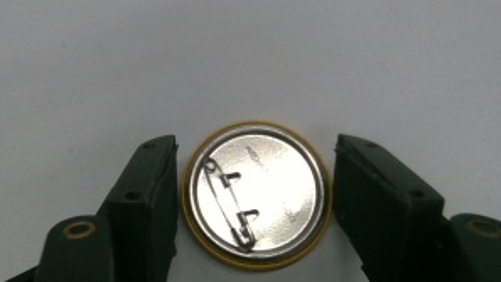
How wide is the round metal pin badge, for grasping purposes?
Somewhere near 43 millimeters.
What is the distance between the camera and the round metal pin badge?
It's roughly 109 millimeters from the lens.
